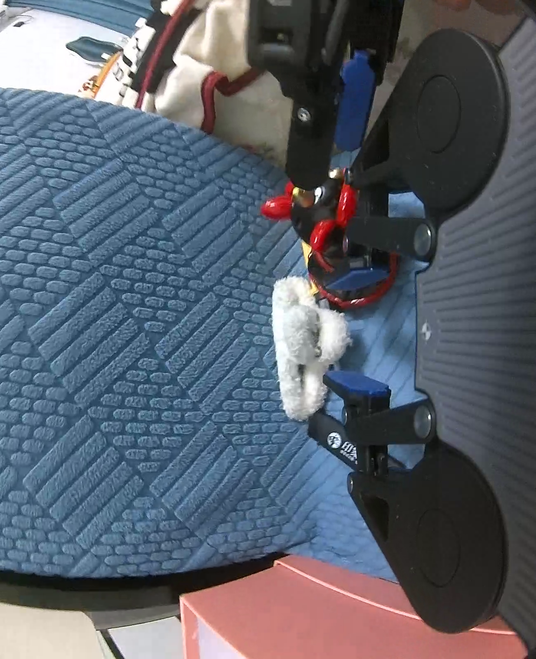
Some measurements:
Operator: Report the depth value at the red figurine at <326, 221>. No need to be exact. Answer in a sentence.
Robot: I'd estimate 15 centimeters.
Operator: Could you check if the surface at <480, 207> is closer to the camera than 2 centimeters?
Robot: No
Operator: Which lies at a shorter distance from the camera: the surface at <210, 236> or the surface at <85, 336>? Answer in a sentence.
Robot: The surface at <85, 336> is closer to the camera.
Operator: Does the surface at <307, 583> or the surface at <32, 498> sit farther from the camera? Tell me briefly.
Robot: Looks like the surface at <307, 583>.
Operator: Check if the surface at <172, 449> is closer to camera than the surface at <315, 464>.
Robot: Yes
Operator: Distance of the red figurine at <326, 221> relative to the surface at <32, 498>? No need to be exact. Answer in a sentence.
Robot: My estimate is 23 centimeters.
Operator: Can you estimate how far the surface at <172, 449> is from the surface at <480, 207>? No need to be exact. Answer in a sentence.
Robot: They're about 20 centimeters apart.
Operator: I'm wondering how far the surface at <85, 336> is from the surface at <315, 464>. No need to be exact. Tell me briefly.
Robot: Close to 19 centimeters.
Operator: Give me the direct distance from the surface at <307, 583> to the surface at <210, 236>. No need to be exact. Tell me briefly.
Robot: Looks like 26 centimeters.
